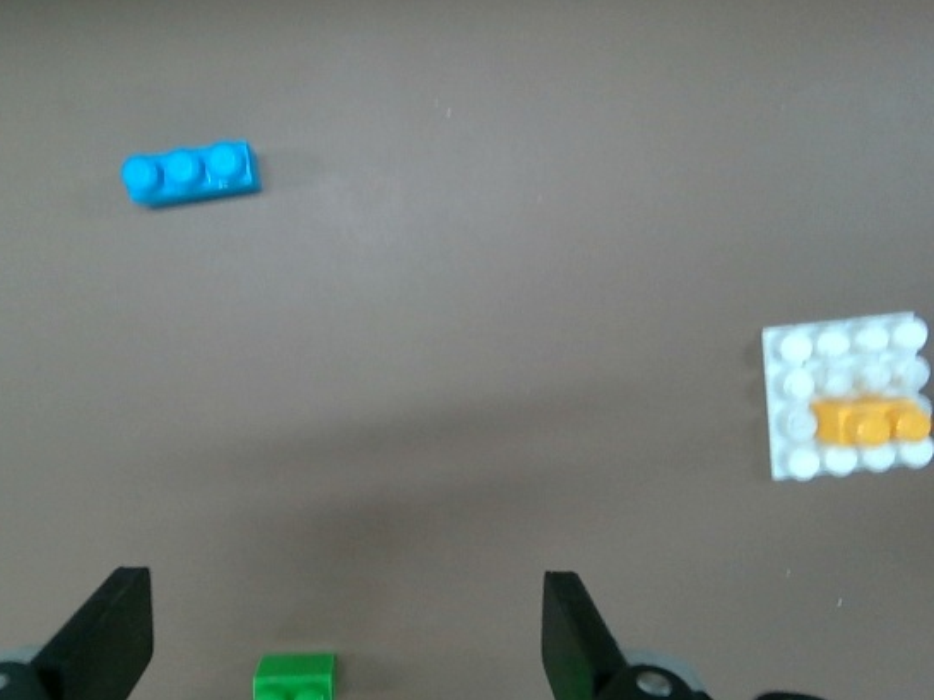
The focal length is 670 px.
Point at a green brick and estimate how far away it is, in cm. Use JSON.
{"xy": [293, 685], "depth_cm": 52.1}
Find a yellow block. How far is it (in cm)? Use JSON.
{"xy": [852, 421], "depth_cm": 51.0}
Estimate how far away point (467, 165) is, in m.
0.54
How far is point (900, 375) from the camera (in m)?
0.54
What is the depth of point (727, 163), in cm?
54.2
